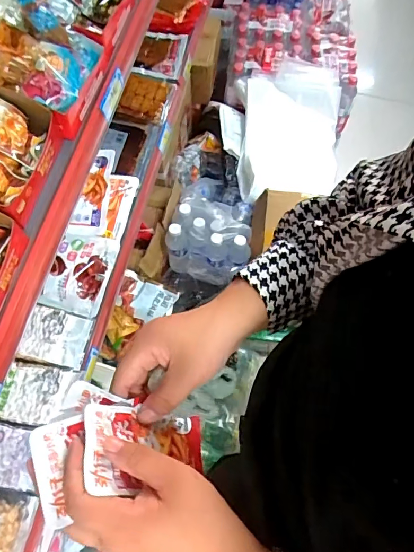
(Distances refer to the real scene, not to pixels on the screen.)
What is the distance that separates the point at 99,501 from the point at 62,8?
0.67 m

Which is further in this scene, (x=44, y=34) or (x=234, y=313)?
(x=44, y=34)

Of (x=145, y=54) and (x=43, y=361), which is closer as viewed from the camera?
(x=43, y=361)

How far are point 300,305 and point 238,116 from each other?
104.0cm

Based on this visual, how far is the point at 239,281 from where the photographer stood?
15.14 inches

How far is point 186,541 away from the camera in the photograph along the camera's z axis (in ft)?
0.96

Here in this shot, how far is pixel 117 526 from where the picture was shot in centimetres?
28.4

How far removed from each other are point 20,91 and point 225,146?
0.85m

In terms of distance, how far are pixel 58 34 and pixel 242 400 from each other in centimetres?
103.5

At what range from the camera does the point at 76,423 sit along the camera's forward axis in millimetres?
329

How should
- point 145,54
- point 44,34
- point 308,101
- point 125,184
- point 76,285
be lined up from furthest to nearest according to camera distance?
point 308,101 → point 145,54 → point 125,184 → point 76,285 → point 44,34

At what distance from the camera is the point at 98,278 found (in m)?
0.89

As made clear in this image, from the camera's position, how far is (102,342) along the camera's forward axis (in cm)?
109.8

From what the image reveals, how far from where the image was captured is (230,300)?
378 millimetres

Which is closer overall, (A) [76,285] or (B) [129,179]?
(A) [76,285]

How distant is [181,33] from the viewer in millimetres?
1170

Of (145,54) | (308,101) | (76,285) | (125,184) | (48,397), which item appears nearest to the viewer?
(48,397)

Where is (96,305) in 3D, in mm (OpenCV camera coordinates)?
(-230, 61, 866)

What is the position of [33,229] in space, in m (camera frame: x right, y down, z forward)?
(-0.228, -0.061, 0.542)

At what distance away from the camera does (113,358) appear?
1.10m

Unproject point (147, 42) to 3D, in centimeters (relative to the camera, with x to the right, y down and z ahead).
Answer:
(-16.7, -65.3, 112.6)

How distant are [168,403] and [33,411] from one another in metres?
0.53

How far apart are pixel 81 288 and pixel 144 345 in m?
0.55
